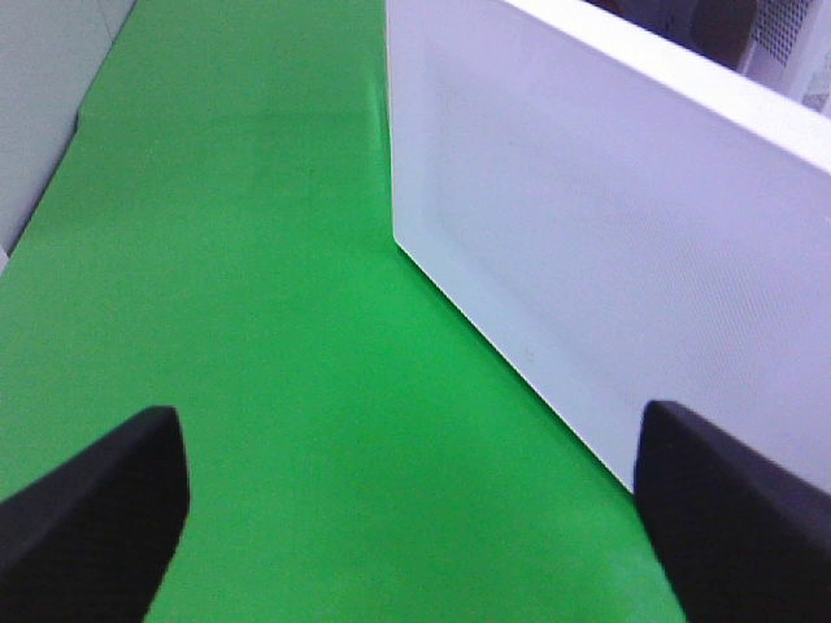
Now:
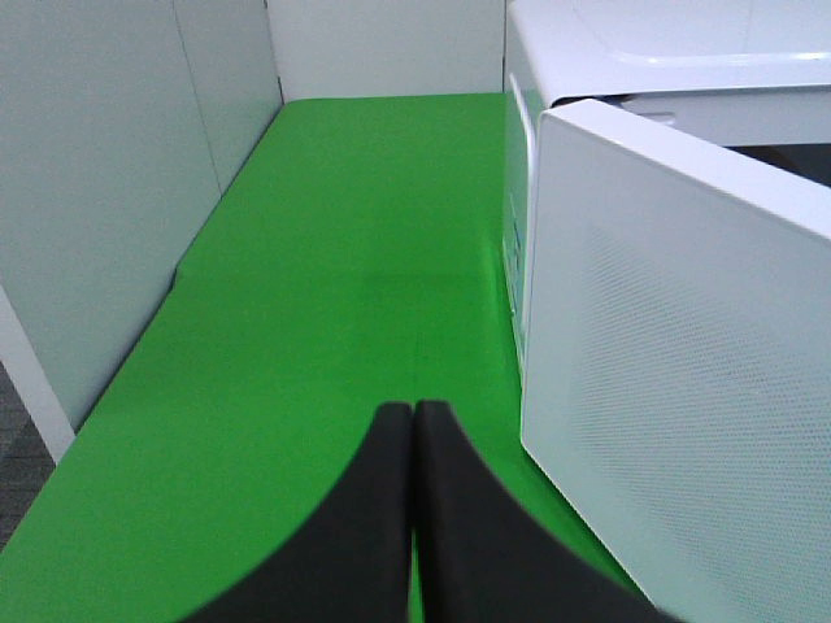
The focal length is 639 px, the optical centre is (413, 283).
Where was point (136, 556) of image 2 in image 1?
[83, 338]
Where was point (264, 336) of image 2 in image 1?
[171, 170]
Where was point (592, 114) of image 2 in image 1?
out of view
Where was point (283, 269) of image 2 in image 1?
[183, 111]
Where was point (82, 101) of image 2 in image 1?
out of view
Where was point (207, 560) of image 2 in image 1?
[144, 337]
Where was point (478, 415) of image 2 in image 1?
[362, 225]
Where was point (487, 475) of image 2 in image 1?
on the gripper
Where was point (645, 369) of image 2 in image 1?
[463, 153]
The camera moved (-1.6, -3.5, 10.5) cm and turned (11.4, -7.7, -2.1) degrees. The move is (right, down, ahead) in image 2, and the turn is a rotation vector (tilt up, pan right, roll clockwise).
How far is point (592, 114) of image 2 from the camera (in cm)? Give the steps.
Match in image 1: out of view, so can't triangulate
Depth by eye ≈ 27.2 cm
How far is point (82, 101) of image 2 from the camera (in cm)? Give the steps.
Match in image 1: out of view, so can't triangulate
Depth by eye ≈ 50.9 cm
